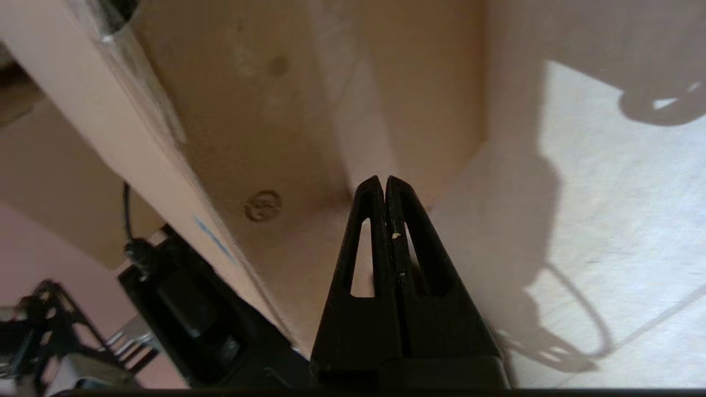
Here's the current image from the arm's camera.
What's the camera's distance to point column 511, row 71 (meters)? About 0.187 m
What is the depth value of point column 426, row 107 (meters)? About 0.164 m
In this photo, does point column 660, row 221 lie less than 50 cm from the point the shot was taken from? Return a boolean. True
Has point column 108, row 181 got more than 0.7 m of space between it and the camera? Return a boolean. True
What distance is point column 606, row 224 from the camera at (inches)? About 8.7 in
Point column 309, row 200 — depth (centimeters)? About 12.3 cm
